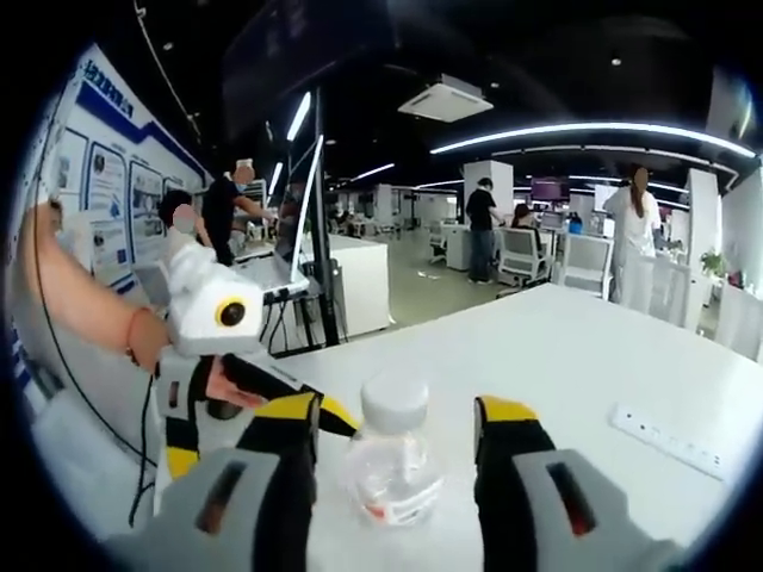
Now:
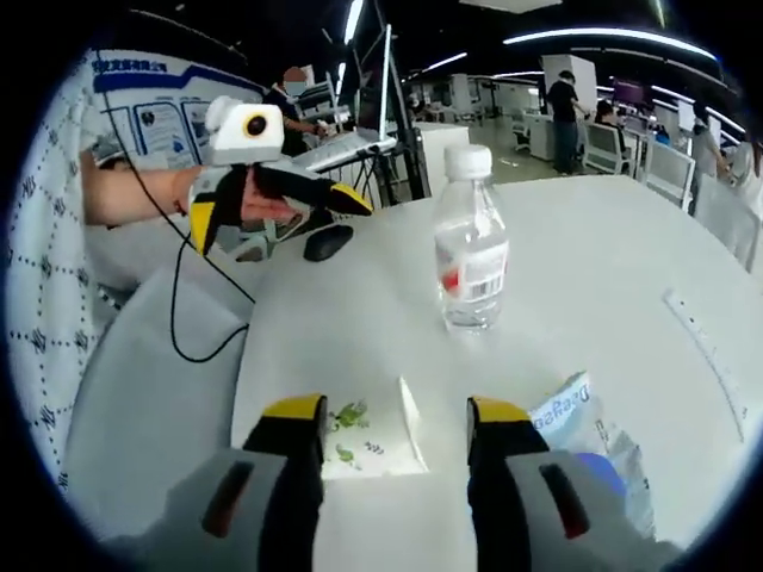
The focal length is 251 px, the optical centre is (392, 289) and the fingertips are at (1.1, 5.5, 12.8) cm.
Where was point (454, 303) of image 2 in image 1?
[380, 523]
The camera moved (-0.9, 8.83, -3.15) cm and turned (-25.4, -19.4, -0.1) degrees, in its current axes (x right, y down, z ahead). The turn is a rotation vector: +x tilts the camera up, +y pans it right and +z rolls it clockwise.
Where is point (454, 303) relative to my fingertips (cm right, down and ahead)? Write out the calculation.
Match in image 1: (380, 523)
Lens distortion: too large to triangulate
Estimated depth ≈ 20.4 cm
Right of the camera ≈ 5.2 cm
Down from the camera ≈ 1.1 cm
From the fingertips = (right, down, depth) − fingertips = (5.2, 1.1, 20.4) − (1.1, 5.5, 12.8) = (4.1, -4.4, 7.6) cm
Would closing now pinch that exact spot? no
